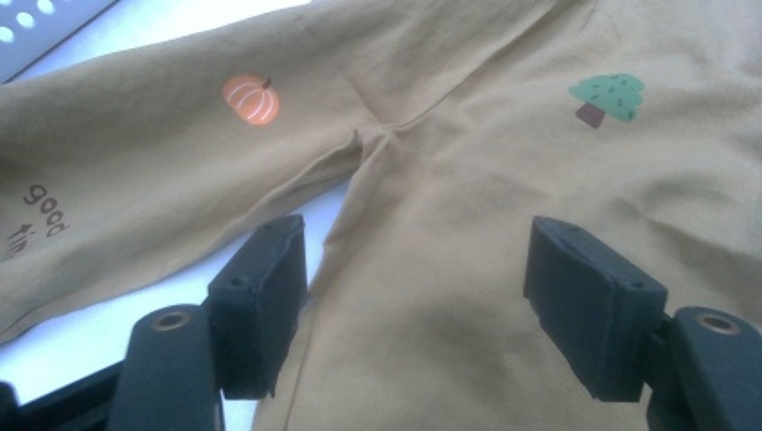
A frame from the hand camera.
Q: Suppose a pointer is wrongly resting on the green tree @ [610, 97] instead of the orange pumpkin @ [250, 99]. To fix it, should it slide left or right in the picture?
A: Left
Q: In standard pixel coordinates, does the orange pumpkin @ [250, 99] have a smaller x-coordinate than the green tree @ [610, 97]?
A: Yes
